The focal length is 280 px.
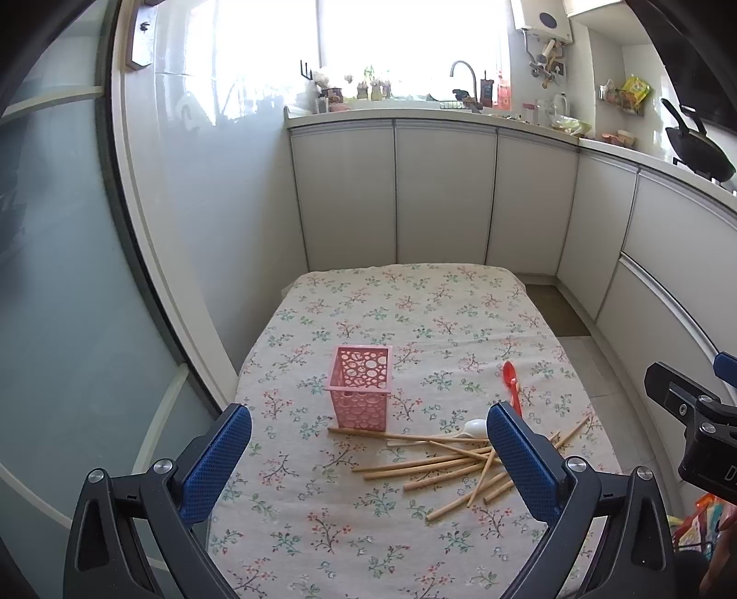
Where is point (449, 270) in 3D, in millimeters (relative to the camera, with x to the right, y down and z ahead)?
(213, -142, 731)

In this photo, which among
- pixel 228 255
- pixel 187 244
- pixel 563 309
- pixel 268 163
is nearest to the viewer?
pixel 187 244

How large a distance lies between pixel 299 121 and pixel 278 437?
106.5 centimetres

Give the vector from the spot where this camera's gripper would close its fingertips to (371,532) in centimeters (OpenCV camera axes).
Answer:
(0.2, 21.5, 14.2)

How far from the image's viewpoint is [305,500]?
1.005 feet

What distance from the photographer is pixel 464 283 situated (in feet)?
2.267

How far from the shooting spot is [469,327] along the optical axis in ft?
1.856

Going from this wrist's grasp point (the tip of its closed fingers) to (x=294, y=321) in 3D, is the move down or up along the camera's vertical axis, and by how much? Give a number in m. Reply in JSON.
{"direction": "up", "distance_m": 0.039}

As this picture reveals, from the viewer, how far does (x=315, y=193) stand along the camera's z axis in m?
1.067

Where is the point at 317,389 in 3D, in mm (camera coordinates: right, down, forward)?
(-87, 108, 452)

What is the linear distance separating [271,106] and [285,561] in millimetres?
1156

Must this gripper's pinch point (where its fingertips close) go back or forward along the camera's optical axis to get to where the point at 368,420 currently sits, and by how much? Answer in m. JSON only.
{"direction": "forward", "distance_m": 0.244}

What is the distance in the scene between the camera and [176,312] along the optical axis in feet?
0.971

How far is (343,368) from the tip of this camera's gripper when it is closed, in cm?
28.1

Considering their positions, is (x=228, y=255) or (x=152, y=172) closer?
(x=152, y=172)

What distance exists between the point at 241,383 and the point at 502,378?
45.0 cm

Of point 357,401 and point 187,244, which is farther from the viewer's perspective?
point 187,244

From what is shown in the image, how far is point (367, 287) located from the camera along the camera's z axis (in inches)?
27.63

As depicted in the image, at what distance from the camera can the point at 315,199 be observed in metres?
1.083

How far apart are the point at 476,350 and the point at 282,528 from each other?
0.442 m

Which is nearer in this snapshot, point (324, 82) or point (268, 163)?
point (268, 163)

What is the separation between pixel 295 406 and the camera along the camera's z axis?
42.7 cm

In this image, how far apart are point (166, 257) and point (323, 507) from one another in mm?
364

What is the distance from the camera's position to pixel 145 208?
22.3 cm

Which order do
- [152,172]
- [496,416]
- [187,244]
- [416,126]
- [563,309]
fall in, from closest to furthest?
[496,416]
[152,172]
[187,244]
[416,126]
[563,309]

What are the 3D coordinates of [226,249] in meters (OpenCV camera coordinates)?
(-0.347, -0.178, 0.608)

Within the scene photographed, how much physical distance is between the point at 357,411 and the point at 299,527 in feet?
0.575
